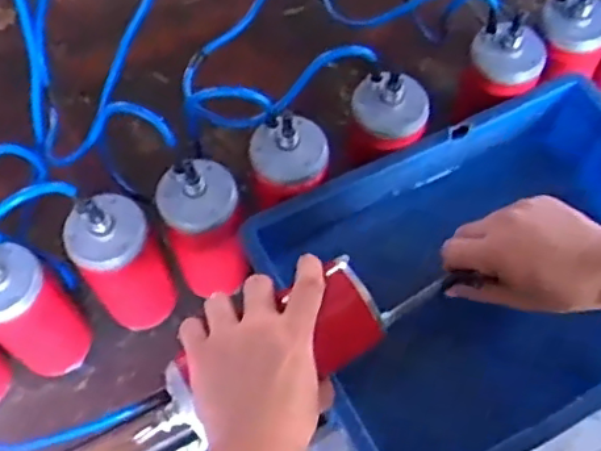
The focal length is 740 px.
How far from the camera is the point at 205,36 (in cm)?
101.9

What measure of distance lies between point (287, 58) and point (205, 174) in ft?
0.86

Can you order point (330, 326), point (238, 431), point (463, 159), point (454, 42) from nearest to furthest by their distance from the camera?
point (238, 431) → point (330, 326) → point (463, 159) → point (454, 42)

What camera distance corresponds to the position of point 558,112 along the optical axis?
757mm

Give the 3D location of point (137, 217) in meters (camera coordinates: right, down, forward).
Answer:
(-0.150, -0.007, 0.673)

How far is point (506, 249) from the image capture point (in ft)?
1.92

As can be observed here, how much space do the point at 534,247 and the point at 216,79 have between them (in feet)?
1.50

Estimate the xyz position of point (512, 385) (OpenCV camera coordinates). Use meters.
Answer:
(0.208, 0.158, 0.724)

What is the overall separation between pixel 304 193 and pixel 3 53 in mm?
579

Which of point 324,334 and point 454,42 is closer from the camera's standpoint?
point 324,334

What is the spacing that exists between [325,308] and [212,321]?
0.09 meters

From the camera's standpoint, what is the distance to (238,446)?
496 mm

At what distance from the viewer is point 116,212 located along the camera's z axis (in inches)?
26.35

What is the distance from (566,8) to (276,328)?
0.48 meters

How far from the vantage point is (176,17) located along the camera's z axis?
0.99 meters

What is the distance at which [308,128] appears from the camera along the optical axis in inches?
27.69

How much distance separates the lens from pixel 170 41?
0.98 m

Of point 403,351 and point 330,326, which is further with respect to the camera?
point 403,351

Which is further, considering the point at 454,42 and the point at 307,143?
the point at 454,42

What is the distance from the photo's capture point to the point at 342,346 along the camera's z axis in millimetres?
576

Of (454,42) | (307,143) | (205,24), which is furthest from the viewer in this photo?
(205,24)

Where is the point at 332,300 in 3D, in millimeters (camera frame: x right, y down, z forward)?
(25, 59, 575)

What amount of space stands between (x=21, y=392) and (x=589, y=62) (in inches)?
27.02
